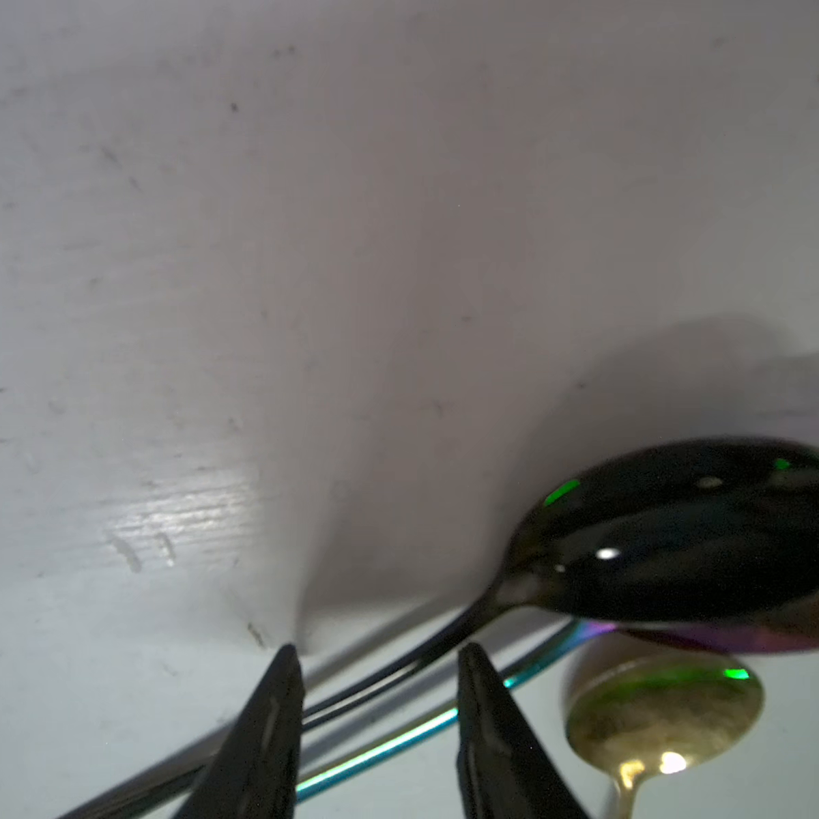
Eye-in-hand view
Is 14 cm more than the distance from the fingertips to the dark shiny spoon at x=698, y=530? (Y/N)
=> Y
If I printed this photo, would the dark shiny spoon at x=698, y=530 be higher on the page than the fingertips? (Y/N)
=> Y
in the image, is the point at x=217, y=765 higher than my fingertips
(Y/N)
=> N
